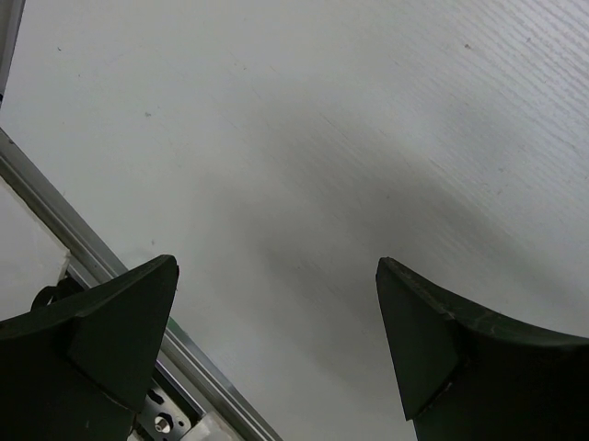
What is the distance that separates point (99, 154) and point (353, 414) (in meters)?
0.292

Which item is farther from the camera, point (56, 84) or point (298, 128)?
point (56, 84)

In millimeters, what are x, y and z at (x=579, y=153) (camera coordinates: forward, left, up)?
(168, -137, 33)

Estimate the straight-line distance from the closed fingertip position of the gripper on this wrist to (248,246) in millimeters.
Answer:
118

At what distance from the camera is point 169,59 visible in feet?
0.829

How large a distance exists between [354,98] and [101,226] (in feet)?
0.832

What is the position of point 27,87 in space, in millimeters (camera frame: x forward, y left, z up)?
(325, 237, 124)

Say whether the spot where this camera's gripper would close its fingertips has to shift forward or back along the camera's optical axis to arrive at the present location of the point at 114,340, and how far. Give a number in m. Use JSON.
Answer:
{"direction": "back", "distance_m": 0.049}

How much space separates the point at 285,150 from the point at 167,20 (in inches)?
4.86

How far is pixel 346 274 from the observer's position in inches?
9.29

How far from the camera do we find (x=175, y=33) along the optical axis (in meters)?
0.245

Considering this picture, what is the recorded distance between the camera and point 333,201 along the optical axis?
0.745 feet

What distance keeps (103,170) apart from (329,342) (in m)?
0.235

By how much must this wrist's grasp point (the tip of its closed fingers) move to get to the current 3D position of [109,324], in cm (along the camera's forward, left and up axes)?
(-5.2, 4.3, -1.1)

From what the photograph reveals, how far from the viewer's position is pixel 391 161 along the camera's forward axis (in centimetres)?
20.6

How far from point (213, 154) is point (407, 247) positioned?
0.145m

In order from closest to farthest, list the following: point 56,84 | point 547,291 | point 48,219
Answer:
point 547,291 < point 56,84 < point 48,219

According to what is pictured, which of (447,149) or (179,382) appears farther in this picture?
(179,382)

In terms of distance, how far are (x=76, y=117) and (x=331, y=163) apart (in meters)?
0.232

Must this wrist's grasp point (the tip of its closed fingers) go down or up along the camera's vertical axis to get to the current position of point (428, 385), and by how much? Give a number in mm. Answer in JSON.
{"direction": "down", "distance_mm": 25}

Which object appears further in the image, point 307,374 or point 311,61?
point 307,374

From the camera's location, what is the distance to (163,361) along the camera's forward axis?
352 mm

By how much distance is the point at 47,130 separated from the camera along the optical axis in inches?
12.95

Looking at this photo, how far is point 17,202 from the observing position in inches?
14.58

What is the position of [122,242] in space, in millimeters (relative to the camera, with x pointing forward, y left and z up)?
(323, 148, -16)

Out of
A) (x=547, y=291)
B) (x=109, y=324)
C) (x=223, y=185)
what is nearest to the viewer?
(x=109, y=324)

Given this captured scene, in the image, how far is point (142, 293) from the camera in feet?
0.386
